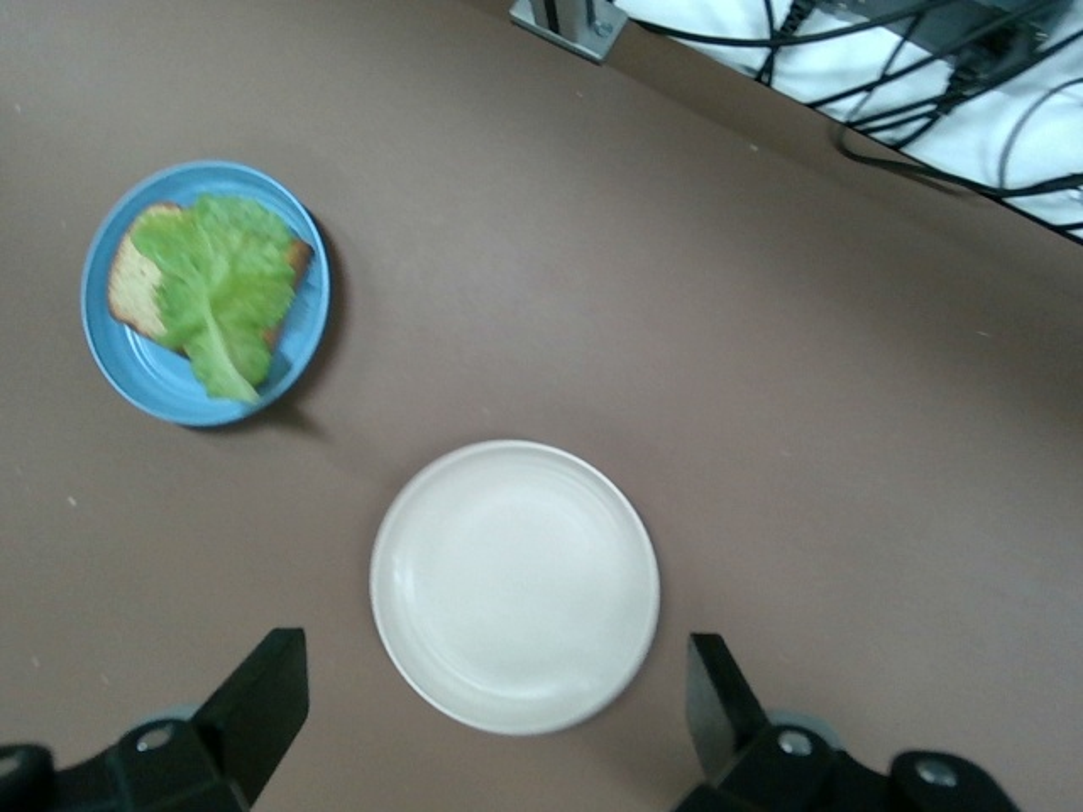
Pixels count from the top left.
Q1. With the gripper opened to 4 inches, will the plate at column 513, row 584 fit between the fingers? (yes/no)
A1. No.

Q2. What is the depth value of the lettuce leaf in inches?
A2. I'd estimate 18.3 inches.

